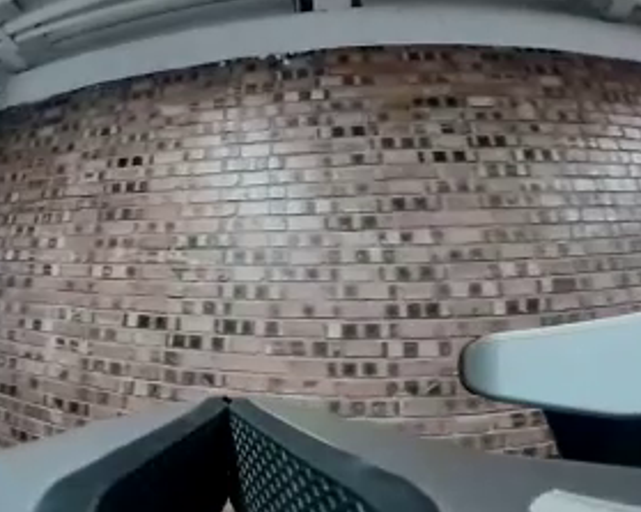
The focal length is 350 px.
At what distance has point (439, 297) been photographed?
117.5 centimetres

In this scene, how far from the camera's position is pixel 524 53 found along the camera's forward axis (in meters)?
1.426

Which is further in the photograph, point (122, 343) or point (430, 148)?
point (430, 148)

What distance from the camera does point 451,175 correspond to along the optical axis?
1277mm

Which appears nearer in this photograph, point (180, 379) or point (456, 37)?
point (180, 379)

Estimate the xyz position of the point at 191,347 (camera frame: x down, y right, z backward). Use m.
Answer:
(0.329, -0.435, -1.130)

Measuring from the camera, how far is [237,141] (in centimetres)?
131.2

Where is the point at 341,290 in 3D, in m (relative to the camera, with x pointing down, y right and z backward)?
(0.115, 0.070, -1.180)

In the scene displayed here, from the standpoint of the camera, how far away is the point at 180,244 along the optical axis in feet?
3.985

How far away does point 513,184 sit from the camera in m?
1.269

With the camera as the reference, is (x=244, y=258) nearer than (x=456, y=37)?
Yes

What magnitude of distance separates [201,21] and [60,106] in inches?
36.94

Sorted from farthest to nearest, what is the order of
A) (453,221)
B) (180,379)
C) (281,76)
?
(281,76) > (453,221) > (180,379)

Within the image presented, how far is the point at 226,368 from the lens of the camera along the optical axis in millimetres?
1117

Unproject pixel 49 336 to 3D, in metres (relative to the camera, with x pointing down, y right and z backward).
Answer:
(0.358, -1.085, -1.121)

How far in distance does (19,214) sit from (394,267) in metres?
1.683

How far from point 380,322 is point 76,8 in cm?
195.2

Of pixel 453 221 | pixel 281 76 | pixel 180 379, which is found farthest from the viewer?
pixel 281 76

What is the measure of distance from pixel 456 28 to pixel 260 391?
1.754 metres

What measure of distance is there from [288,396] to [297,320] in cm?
25.0

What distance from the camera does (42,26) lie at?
115.4cm

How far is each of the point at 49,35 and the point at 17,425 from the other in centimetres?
236.9

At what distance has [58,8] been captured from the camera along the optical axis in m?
1.085
